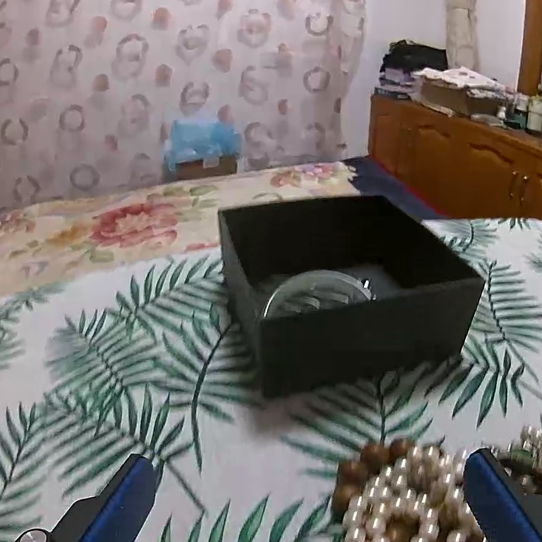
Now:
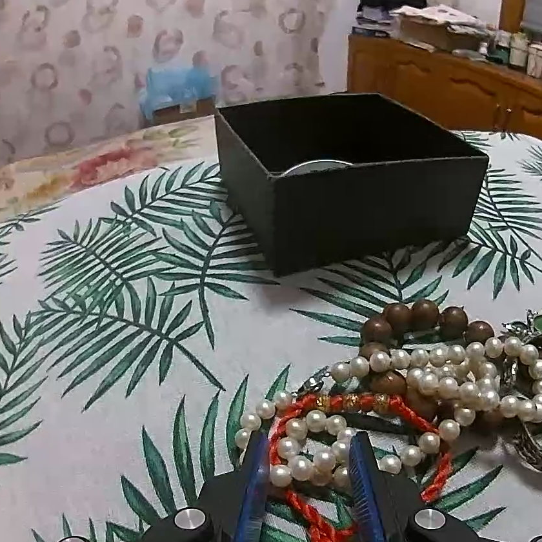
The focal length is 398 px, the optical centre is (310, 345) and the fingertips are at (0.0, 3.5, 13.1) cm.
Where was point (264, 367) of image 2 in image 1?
[245, 495]
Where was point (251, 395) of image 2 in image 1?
[231, 522]
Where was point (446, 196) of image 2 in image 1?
[437, 322]
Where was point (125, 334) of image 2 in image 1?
[121, 445]
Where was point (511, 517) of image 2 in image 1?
out of view
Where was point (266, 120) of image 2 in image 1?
[268, 225]
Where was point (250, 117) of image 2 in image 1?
[251, 222]
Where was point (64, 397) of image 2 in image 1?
[63, 498]
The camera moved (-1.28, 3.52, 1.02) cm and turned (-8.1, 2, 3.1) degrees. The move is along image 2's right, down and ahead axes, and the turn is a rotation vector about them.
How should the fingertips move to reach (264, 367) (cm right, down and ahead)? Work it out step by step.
Same point in image 1: (245, 495)
Lens distortion: too large to triangulate
Depth: about 16.1 cm
Right of the camera = (x - centre x) * depth / focal length = (264 - 310) * 16.1 / 398 = -1.9 cm
Down from the camera = (y - centre y) * depth / focal length = (367 - 345) * 16.1 / 398 = 0.9 cm
From the fingertips = (right, down, depth) - fingertips = (-1.9, 0.9, 16.1) - (0.0, 3.5, 13.1) = (-1.9, -2.6, 3.0) cm
Would closing now pinch that exact spot? no
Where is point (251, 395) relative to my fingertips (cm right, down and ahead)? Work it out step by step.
Same point in image 1: (231, 522)
Lens distortion: too large to triangulate
Depth: about 15.3 cm
Right of the camera = (x - centre x) * depth / focal length = (251 - 310) * 15.3 / 398 = -2.3 cm
Down from the camera = (y - centre y) * depth / focal length = (395 - 345) * 15.3 / 398 = 1.9 cm
From the fingertips = (right, down, depth) - fingertips = (-2.3, 1.9, 15.3) - (0.0, 3.5, 13.1) = (-2.3, -1.6, 2.2) cm
Would closing now pinch that exact spot? no
